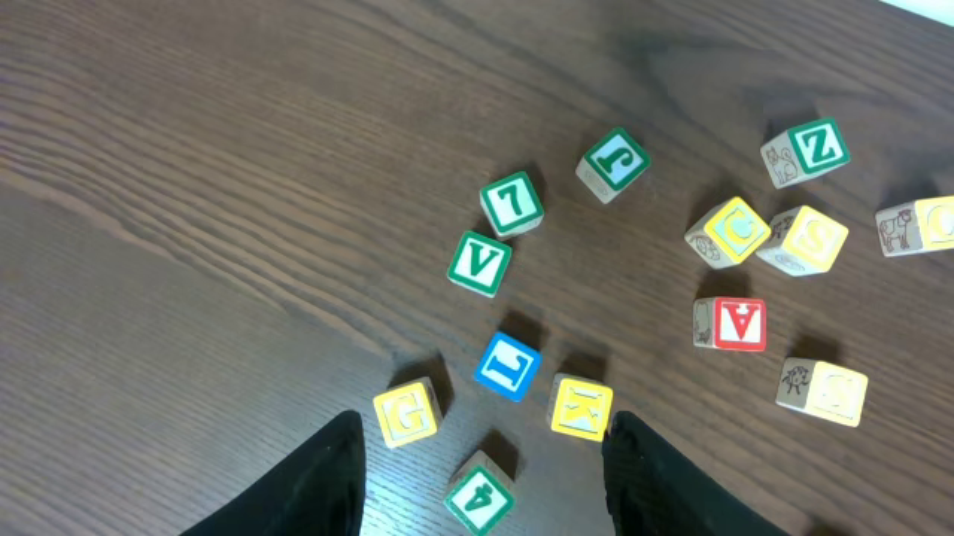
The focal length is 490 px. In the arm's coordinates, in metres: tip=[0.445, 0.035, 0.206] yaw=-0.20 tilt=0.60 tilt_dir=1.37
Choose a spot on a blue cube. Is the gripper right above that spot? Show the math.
Blue cube: pixel (504, 372)
Spot straight below the gripper: (479, 373)
Gap right in the image ~ 0.013 m
Gap up in the image ~ 0.000 m
Image right, in the arm's axes = (cos(yaw), sin(yaw)) = (cos(-0.20), sin(-0.20)) = (0.980, -0.199)
Image up, in the arm's axes = (-sin(yaw), cos(yaw)) = (0.199, 0.980)
Move = gap right * image right + gap up * image up = 0.013 * (0.980, -0.199) + 0.000 * (0.199, 0.980) = (0.013, -0.003) m
Goal = tip + move = (0.445, 0.035) + (0.013, -0.003) = (0.458, 0.032) m
Distance to move = sqrt(0.013**2 + (-0.003)**2) = 0.013 m
Lined up (within 0.02 m)? 0.013 < 0.02, so yes
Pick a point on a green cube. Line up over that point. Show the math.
Green cube: pixel (479, 501)
Spot straight below the gripper: (479, 373)
Gap right in the image ~ 0.000 m
Gap up in the image ~ -0.069 m
Image right, in the arm's axes = (cos(yaw), sin(yaw)) = (cos(-0.20), sin(-0.20)) = (0.980, -0.199)
Image up, in the arm's axes = (-sin(yaw), cos(yaw)) = (0.199, 0.980)
Move = gap right * image right + gap up * image up = 0.000 * (0.980, -0.199) + (-0.069) * (0.199, 0.980) = (-0.014, -0.068) m
Goal = tip + move = (0.445, 0.035) + (-0.014, -0.068) = (0.431, -0.033) m
Distance to move = sqrt((-0.014)**2 + (-0.068)**2) = 0.069 m
Lined up before the move (within 0.02 m)? 0.069 >= 0.02, so no
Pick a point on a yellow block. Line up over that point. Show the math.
Yellow block: pixel (406, 407)
Spot straight below the gripper: (479, 373)
Gap right in the image ~ -0.041 m
Gap up in the image ~ -0.020 m
Image right, in the arm's axes = (cos(yaw), sin(yaw)) = (cos(-0.20), sin(-0.20)) = (0.980, -0.199)
Image up, in the arm's axes = (-sin(yaw), cos(yaw)) = (0.199, 0.980)
Move = gap right * image right + gap up * image up = -0.041 * (0.980, -0.199) + (-0.020) * (0.199, 0.980) = (-0.044, -0.011) m
Goal = tip + move = (0.445, 0.035) + (-0.044, -0.011) = (0.401, 0.024) m
Distance to move = sqrt((-0.044)**2 + (-0.011)**2) = 0.045 m
Lined up before the move (within 0.02 m)? 0.045 >= 0.02, so no
